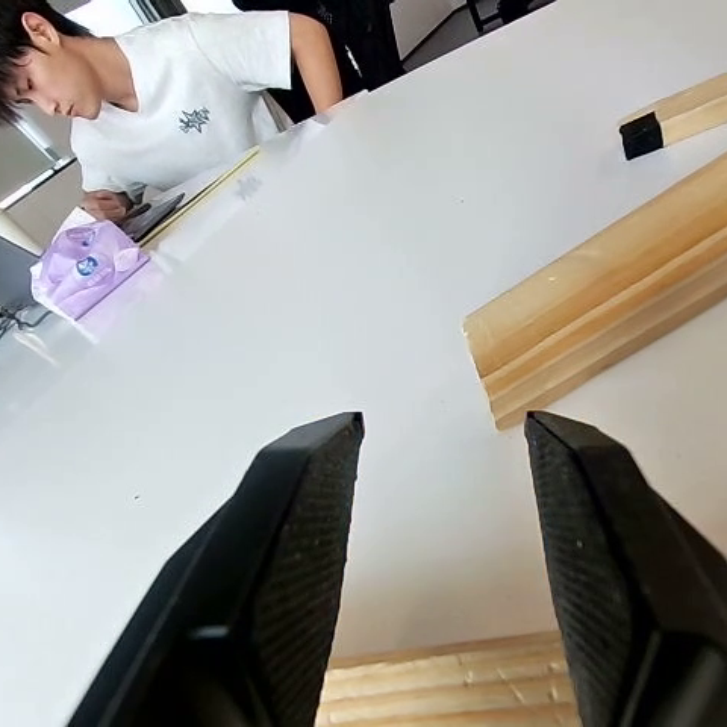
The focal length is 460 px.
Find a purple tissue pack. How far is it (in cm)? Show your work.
Location: (90, 258)
Endpoints: (40, 302), (120, 232)
Apparent span = sqrt((120 - 40)^2 + (302 - 232)^2) = 106 px
Real span ≈ 12.2 cm
Distance = focal length * real span / apparent span = 460 * 12.2 / 106 = 52.9 cm
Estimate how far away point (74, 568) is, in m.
0.191
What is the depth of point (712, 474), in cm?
9.4
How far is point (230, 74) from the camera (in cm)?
89.5
